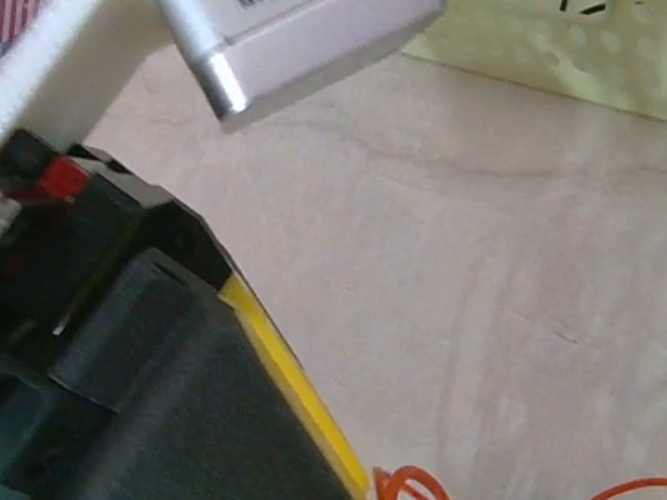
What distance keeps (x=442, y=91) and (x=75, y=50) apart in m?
0.25

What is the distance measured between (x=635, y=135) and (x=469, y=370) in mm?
118

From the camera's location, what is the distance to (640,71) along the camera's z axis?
0.26m

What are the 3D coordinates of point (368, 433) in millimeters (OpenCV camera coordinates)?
(12, 63, 241)

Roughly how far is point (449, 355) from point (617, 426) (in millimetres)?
62

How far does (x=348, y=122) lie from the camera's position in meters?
0.35

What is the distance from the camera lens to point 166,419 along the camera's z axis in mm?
91

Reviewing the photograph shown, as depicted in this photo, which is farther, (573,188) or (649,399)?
(573,188)

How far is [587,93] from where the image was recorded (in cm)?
29.2

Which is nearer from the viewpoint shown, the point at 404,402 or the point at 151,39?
the point at 151,39

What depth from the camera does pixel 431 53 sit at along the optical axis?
1.147 feet

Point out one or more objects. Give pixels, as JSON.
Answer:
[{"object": "orange cable", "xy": [406, 479]}]

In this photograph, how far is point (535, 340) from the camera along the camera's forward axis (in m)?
0.24

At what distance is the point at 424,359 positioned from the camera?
0.824 ft

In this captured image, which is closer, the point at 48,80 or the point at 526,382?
the point at 48,80

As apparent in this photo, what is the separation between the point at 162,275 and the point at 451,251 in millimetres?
194

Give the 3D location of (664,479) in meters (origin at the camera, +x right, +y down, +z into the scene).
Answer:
(0.094, 0.065, 0.194)

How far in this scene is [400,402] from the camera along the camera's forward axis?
0.801ft
